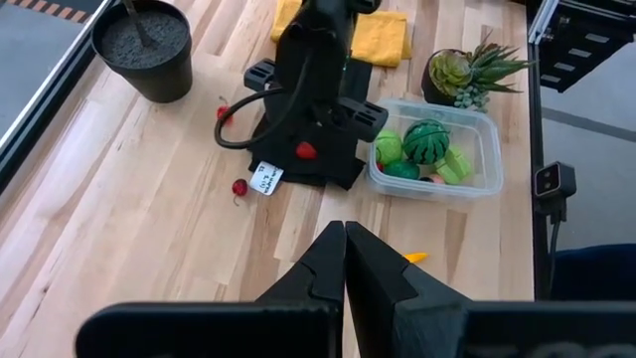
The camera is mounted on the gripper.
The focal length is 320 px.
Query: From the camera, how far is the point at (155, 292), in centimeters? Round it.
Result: About 39 centimeters
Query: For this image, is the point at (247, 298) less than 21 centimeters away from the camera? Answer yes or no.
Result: No
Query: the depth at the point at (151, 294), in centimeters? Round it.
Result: About 39 centimeters
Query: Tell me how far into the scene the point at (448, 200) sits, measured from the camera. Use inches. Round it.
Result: About 19 inches
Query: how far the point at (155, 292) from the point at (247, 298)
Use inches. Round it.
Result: About 4 inches
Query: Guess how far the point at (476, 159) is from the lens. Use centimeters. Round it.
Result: About 47 centimeters
